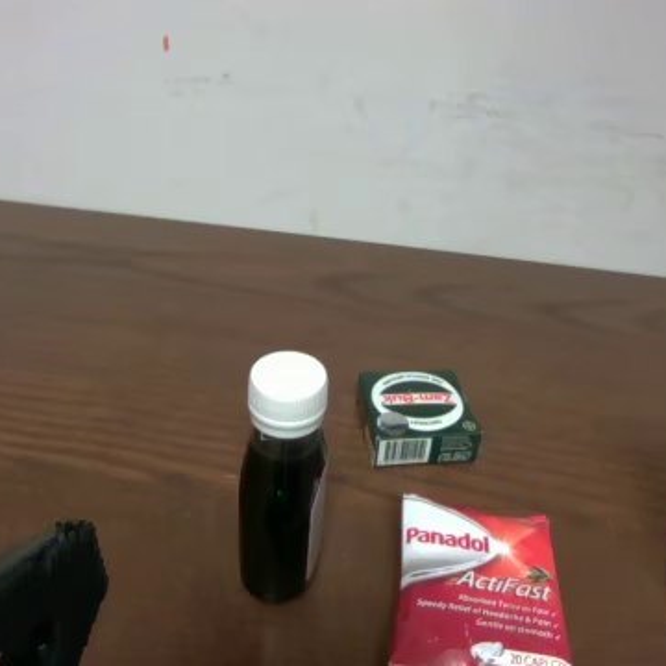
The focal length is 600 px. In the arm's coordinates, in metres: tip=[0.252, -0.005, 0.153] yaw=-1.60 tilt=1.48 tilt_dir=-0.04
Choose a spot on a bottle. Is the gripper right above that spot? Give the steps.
Bottle: pixel (283, 470)
Spot straight below the gripper: below the image
Offset right in the image: about -0.021 m
Offset up in the image: about 0.104 m
Image right, in the arm's axes = (cos(yaw), sin(yaw)) = (cos(-1.60), sin(-1.60)) = (-0.029, -1.000)
Image up, in the arm's axes = (-sin(yaw), cos(yaw)) = (1.000, -0.029)
Move = offset right * image right + offset up * image up = -0.021 * (-0.029, -1.000) + 0.104 * (1.000, -0.029) = (0.105, 0.018) m
New position = tip + move = (0.252, -0.005) + (0.105, 0.018) = (0.357, 0.013) m
Length of the move = sqrt(0.105^2 + 0.018^2) = 0.107 m
Lined up (within 0.02 m)? 0.107 >= 0.02, so no
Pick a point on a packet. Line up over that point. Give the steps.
Packet: pixel (481, 618)
Spot straight below the gripper: below the image
Offset right in the image: about 0.062 m
Offset up in the image: about 0.078 m
Image right, in the arm's axes = (cos(yaw), sin(yaw)) = (cos(-1.60), sin(-1.60)) = (-0.029, -1.000)
Image up, in the arm's axes = (-sin(yaw), cos(yaw)) = (1.000, -0.029)
Move = offset right * image right + offset up * image up = 0.062 * (-0.029, -1.000) + 0.078 * (1.000, -0.029) = (0.076, -0.064) m
New position = tip + move = (0.252, -0.005) + (0.076, -0.064) = (0.328, -0.069) m
Length of the move = sqrt(0.076^2 + (-0.064)^2) = 0.099 m
Lined up before moving (within 0.02 m)? 0.099 >= 0.02, so no
